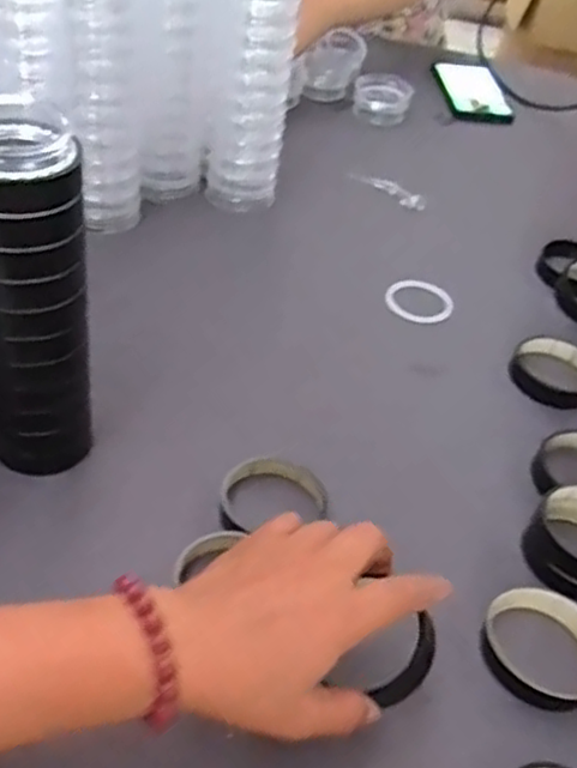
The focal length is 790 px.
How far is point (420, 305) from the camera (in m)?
0.70
